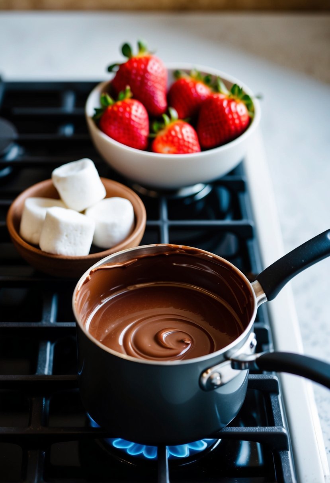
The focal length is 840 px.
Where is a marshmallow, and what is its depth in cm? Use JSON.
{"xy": [66, 232], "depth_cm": 68.4}
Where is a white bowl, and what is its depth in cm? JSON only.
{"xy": [172, 163], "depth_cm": 77.2}
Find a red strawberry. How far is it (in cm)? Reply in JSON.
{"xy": [143, 78], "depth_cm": 81.9}
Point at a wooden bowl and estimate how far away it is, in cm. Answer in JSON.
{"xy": [65, 261], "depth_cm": 68.6}
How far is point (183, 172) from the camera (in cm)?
78.1
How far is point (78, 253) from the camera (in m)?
0.694
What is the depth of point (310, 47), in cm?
111.3
